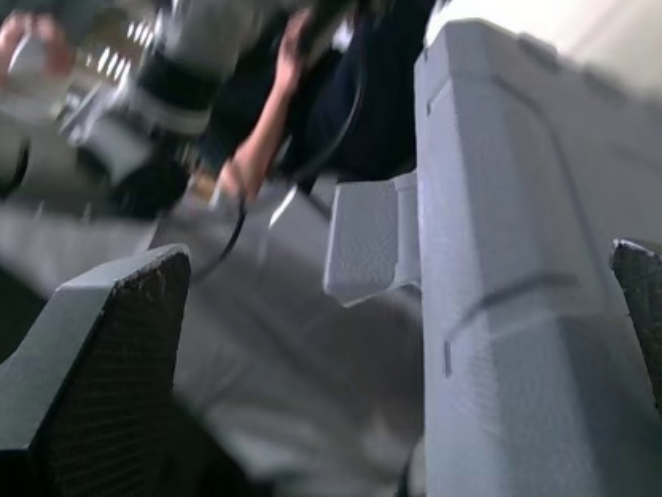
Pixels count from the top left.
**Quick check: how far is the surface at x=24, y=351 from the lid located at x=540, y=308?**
7 cm.

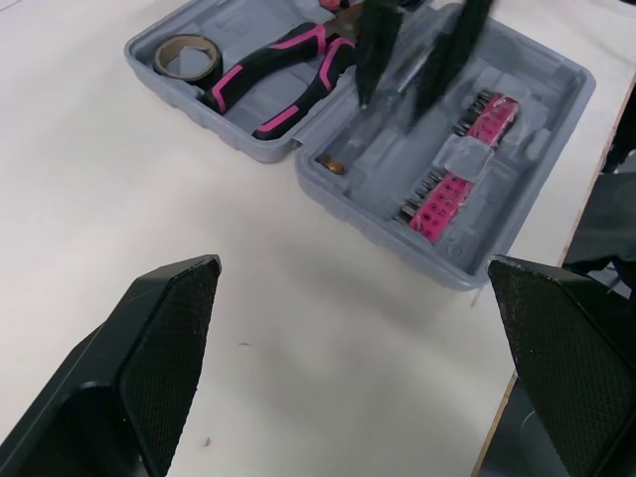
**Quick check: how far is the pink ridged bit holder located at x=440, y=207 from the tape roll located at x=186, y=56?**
18 cm.

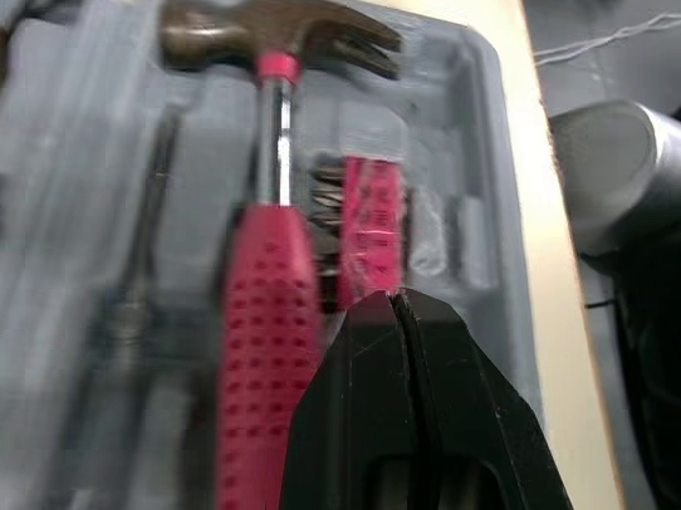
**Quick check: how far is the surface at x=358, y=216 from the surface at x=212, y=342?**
5 cm.

